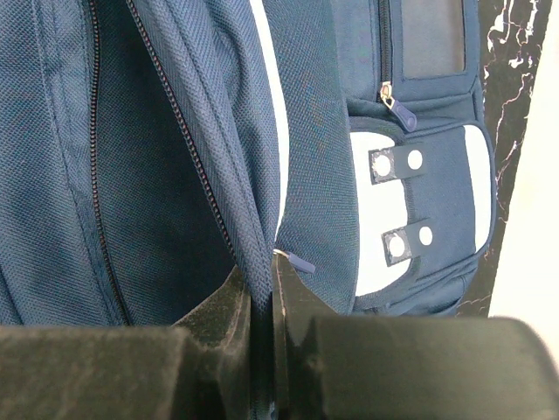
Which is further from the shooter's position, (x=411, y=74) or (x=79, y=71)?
(x=411, y=74)

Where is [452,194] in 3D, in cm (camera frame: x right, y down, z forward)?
(14.9, -1.3, 33.0)

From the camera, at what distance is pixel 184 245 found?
170mm

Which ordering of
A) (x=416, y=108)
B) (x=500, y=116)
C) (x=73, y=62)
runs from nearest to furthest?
(x=73, y=62)
(x=416, y=108)
(x=500, y=116)

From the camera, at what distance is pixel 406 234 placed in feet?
0.969

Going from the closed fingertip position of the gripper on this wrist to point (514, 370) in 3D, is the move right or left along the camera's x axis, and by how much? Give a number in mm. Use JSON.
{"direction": "right", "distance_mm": 32}

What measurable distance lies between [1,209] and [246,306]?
0.108 m

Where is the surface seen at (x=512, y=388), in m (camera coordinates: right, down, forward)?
(0.019, 0.014, 0.031)

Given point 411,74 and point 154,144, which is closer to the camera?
point 154,144

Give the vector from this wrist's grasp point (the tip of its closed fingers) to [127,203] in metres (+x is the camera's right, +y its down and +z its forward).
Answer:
(-0.054, -0.022, 0.013)

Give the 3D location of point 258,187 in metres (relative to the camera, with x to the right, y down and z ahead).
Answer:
(-0.008, -0.008, 0.132)

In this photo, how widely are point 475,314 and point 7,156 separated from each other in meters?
0.456

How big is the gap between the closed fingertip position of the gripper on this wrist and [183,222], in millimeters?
39

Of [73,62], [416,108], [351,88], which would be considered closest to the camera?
[73,62]

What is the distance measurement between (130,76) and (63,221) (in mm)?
64

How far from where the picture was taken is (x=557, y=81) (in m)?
0.474

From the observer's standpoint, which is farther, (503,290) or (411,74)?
(503,290)

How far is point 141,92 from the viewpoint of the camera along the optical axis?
0.154 metres

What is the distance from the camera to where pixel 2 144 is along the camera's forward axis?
133 millimetres

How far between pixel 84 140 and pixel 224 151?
82mm

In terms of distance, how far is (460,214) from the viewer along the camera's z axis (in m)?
0.336

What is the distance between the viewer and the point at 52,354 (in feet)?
0.103

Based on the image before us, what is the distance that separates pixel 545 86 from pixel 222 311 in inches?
21.19

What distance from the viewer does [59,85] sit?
0.141 meters

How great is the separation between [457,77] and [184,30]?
0.304 meters

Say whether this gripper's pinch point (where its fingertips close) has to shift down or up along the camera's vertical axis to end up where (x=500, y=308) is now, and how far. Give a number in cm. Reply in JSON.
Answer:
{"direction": "down", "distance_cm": 9.5}

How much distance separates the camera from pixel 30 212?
0.140 m
